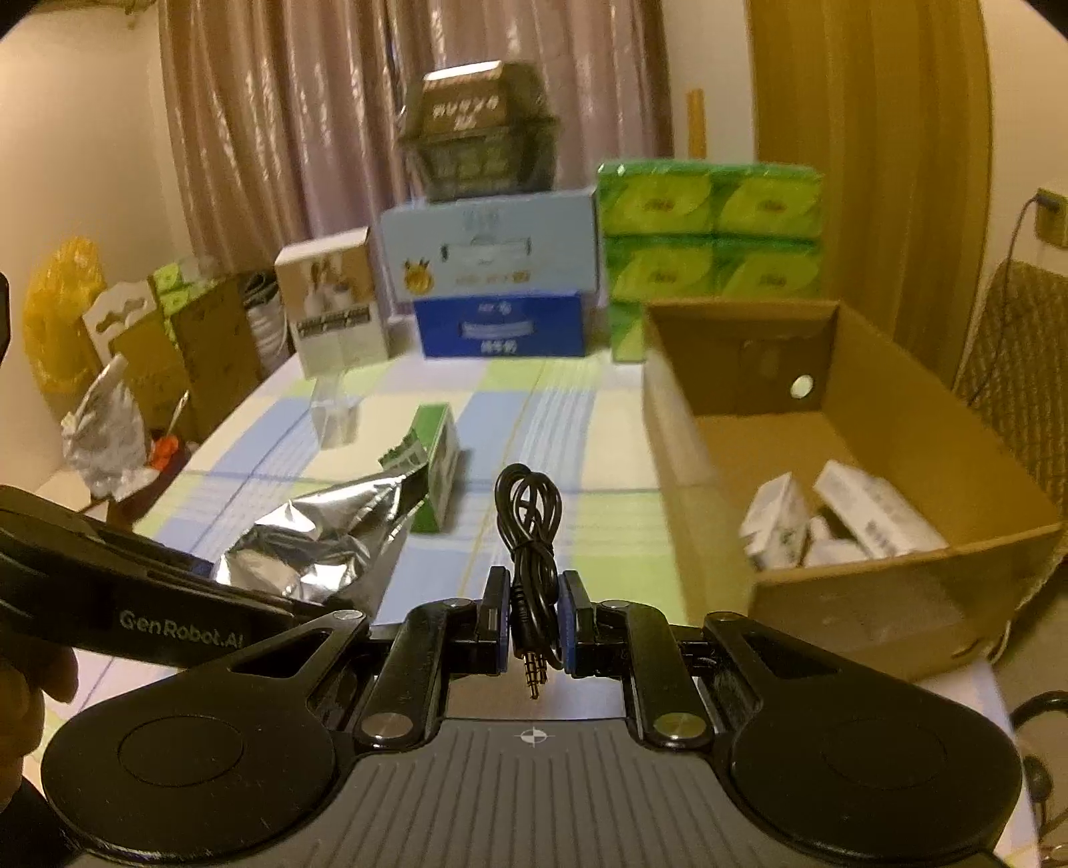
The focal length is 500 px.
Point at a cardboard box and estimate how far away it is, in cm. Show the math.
Pixel: (524, 324)
Opposite edges: (500, 295), (500, 355)
Apparent size = 355 − 295 = 60 px
Physical size ≈ 8.0 cm
Distance = focal length × physical size ÷ apparent size = 500 × 8.0 ÷ 60 = 66.7 cm
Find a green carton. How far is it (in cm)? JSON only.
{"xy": [647, 266], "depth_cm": 53.6}
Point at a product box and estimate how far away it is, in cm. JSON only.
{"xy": [324, 276], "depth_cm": 59.5}
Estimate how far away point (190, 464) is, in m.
0.526
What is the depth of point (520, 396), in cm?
57.4
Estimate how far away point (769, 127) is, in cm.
56.4
